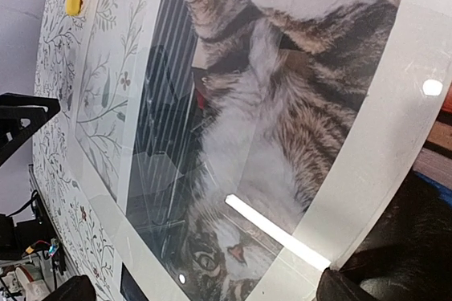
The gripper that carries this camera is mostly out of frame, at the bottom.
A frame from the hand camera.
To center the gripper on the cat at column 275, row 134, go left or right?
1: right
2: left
1: right

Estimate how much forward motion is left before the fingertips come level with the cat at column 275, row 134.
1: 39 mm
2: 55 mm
1: 39 mm

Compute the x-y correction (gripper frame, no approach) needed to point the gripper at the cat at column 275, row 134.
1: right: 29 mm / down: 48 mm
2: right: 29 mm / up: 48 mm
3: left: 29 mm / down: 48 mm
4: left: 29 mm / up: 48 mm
2: right: 29 mm / up: 48 mm

